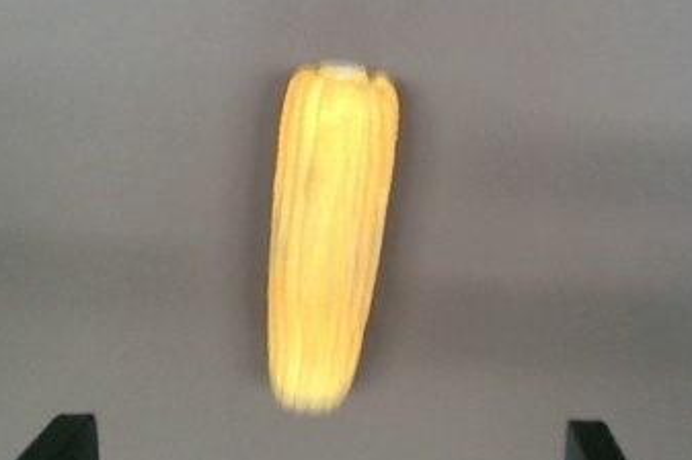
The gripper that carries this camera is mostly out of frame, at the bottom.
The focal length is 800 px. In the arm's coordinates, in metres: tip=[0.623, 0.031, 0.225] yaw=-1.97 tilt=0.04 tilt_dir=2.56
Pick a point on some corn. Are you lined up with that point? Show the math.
Corn: at (341, 109)
Going straight down, the gripper lands at: (364, 225)
Offset right in the picture ≈ -0.009 m
Offset up in the picture ≈ 0.049 m
Picture right, in the arm's axes = (cos(yaw), sin(yaw)) = (cos(-1.97), sin(-1.97)) = (-0.389, -0.921)
Picture up, in the arm's axes = (-sin(yaw), cos(yaw)) = (0.921, -0.389)
Move = offset right * picture right + offset up * picture up = -0.009 * (-0.389, -0.921) + 0.049 * (0.921, -0.389) = (0.049, -0.011) m
New position = tip + move = (0.623, 0.031) + (0.049, -0.011) = (0.672, 0.020) m
Distance to move = sqrt(0.049^2 + (-0.011)^2) = 0.050 m
Lined up (within 0.02 m)? 0.050 >= 0.02, so no
